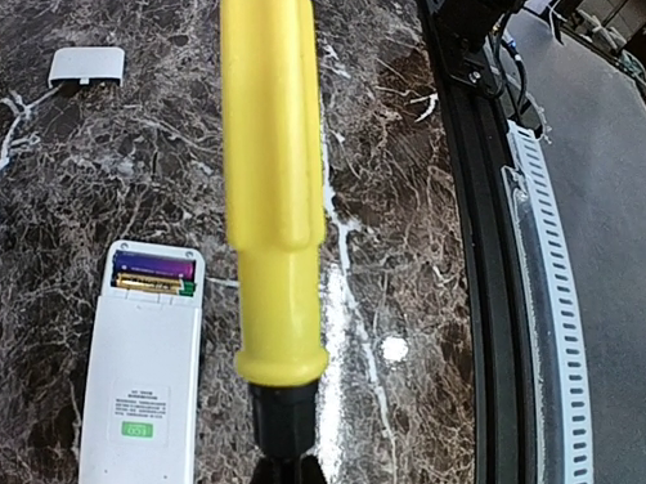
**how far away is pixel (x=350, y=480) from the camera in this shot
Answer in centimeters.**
22.1 cm

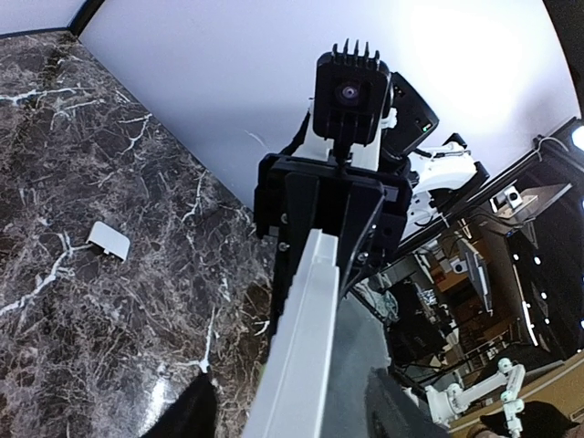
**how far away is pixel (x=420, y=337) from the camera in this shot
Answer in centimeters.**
324.6 cm

